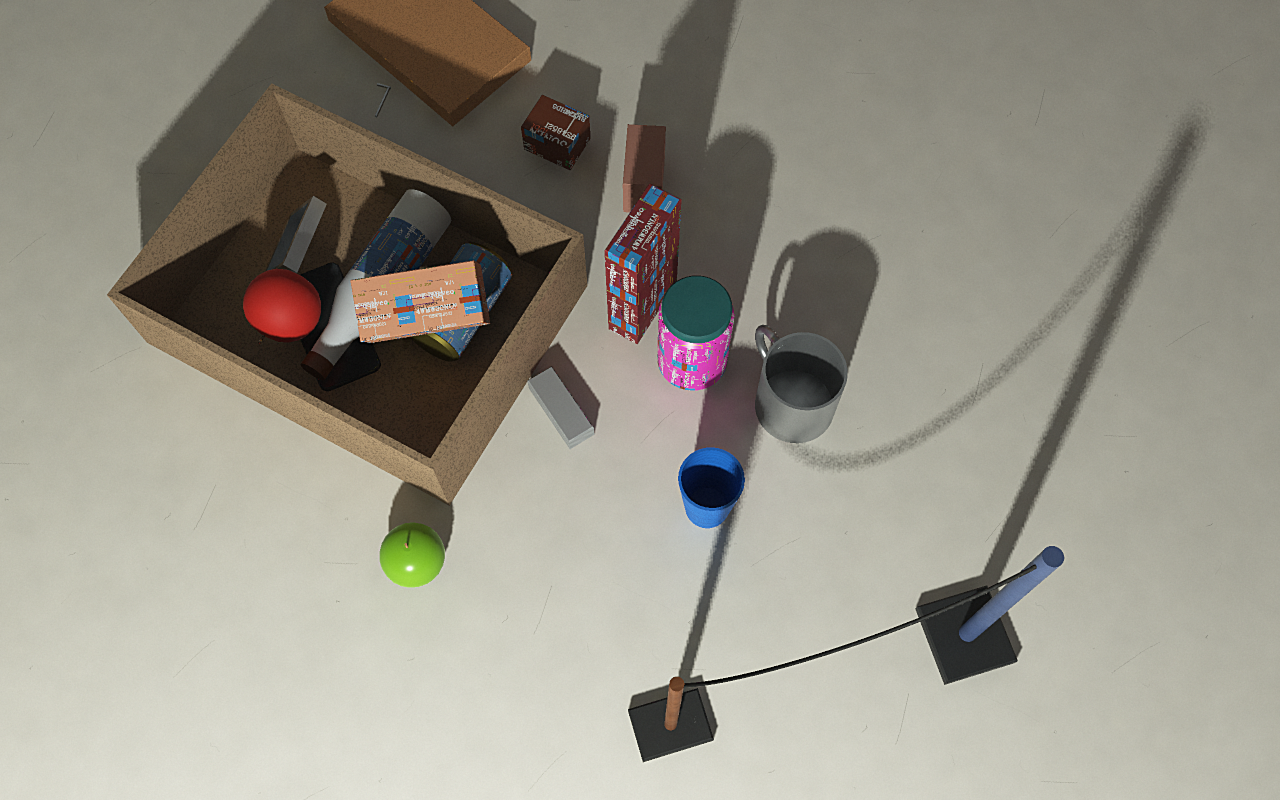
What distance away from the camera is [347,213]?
5.013 feet

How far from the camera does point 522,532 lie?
4.548 feet

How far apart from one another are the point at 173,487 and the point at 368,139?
1.419 feet

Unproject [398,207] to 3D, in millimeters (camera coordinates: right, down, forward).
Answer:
(-267, -212, 1440)

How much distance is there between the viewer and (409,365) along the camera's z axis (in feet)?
4.775

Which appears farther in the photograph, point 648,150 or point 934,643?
point 648,150

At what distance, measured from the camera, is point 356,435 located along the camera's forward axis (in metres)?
1.330

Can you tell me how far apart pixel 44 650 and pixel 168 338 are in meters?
0.344

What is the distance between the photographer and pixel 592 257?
4.953 ft

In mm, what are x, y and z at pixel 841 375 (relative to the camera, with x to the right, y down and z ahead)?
(212, -26, 1370)

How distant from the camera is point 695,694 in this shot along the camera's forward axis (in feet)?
4.291

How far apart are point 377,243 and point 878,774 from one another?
0.762 m

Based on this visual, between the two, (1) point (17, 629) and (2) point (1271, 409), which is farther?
(2) point (1271, 409)

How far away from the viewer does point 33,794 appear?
1286 millimetres

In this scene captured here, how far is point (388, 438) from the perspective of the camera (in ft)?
4.260

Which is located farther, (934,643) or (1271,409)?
(1271,409)

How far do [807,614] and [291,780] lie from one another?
1.787ft
